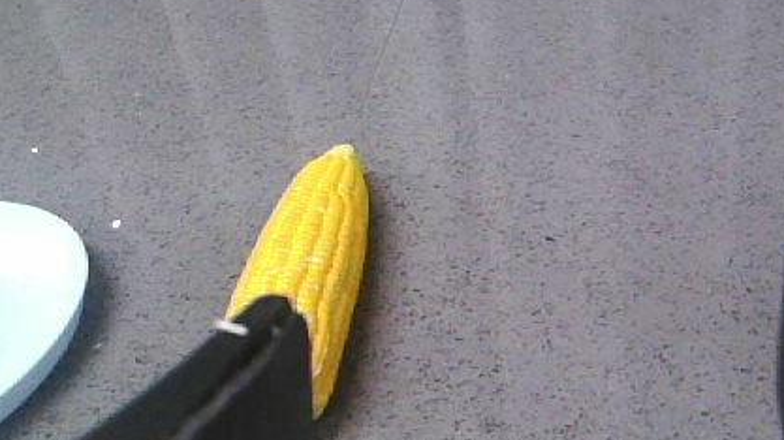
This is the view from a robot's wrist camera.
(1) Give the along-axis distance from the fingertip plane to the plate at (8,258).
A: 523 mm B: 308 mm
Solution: B
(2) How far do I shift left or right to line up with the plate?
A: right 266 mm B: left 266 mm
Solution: B
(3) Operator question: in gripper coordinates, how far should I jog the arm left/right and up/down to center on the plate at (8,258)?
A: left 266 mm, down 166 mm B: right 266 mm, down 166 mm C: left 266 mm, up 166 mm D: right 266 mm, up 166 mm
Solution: A
